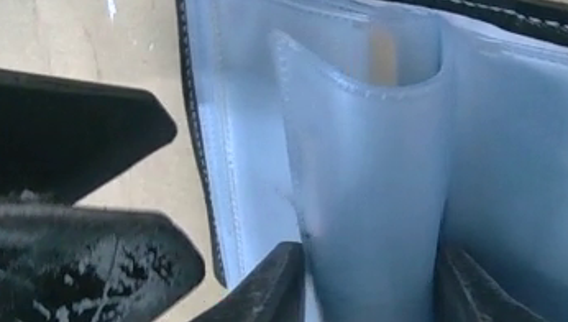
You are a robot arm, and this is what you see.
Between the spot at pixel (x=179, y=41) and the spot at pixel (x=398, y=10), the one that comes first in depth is the spot at pixel (x=398, y=10).
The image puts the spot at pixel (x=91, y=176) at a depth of 178 millimetres.
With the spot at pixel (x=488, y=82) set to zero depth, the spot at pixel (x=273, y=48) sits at 30 millimetres.
